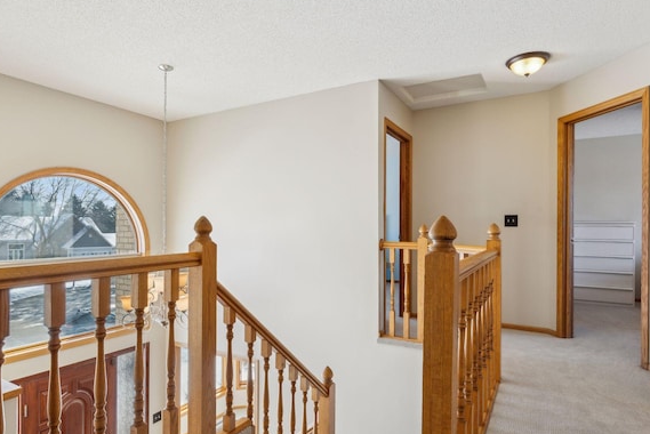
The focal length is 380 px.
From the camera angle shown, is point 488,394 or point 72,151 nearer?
point 488,394

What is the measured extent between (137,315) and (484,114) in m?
3.85

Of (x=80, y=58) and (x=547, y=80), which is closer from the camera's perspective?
(x=80, y=58)

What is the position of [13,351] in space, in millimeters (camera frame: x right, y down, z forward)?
(-2835, 1220, 3307)

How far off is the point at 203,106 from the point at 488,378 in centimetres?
369

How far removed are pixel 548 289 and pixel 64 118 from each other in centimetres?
503

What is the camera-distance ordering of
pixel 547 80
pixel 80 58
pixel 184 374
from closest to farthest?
1. pixel 80 58
2. pixel 547 80
3. pixel 184 374

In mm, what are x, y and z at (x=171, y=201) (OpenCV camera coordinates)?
(-1929, -191, 4692)

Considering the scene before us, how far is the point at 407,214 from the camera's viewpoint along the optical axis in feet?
13.9

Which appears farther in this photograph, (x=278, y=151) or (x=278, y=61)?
(x=278, y=151)

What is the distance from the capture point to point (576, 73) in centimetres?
335

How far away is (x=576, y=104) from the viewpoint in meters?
3.43

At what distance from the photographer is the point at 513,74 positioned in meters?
3.35

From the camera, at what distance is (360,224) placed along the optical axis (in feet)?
11.3

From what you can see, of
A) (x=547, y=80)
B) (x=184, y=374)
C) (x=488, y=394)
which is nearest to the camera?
(x=488, y=394)

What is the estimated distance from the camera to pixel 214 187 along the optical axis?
4.34 meters

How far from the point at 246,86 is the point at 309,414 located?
3.17m

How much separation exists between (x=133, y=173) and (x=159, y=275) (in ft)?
5.70

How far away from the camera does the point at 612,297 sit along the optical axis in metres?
5.18

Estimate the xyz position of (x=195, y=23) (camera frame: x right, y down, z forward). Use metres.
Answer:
(-0.83, -1.24, 2.42)

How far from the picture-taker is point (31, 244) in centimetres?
355

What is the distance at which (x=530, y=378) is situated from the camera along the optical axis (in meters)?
2.54

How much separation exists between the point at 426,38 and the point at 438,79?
2.71 feet
